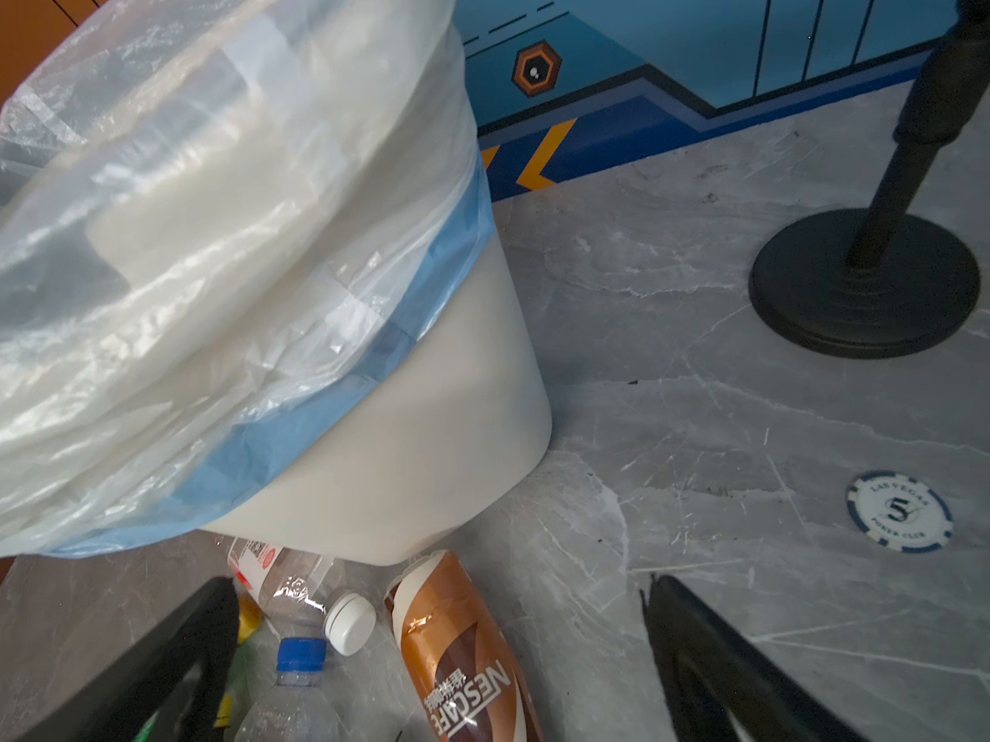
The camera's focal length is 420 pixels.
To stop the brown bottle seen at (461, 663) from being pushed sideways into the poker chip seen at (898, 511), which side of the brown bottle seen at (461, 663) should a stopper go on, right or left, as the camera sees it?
Right.

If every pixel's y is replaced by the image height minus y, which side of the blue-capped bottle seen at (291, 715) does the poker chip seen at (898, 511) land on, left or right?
Right.

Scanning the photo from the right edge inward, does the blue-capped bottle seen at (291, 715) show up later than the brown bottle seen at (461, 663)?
Yes.

